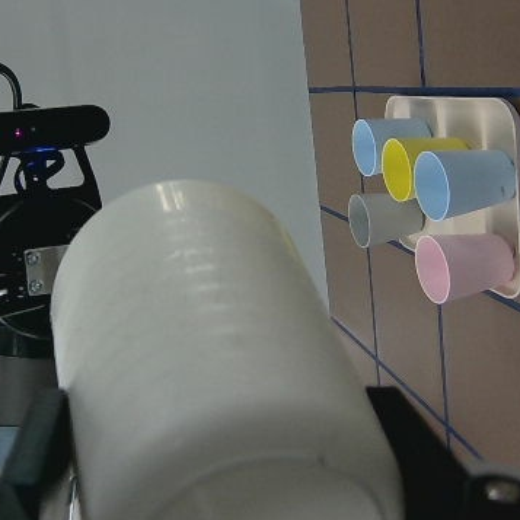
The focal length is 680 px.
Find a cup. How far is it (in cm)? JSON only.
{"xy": [456, 265], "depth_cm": 71.6}
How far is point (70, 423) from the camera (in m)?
0.143
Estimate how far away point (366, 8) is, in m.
1.026
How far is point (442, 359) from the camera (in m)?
0.940
